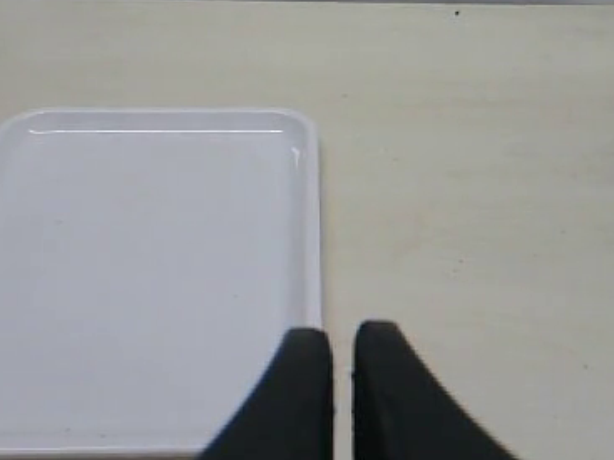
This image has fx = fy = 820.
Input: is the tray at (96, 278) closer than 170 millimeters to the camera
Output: no
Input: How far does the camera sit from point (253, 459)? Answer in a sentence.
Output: The camera is 80 millimeters from point (253, 459).
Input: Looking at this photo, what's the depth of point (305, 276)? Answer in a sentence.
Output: It's roughly 420 millimeters from the lens.
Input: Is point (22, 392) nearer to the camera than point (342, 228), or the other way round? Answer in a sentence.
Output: Point (22, 392) is the nearer one.
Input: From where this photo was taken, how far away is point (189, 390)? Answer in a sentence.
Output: Its depth is about 368 millimeters.
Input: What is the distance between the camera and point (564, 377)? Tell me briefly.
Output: Estimated at 381 millimeters.
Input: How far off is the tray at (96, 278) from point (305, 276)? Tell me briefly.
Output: Approximately 107 millimeters.
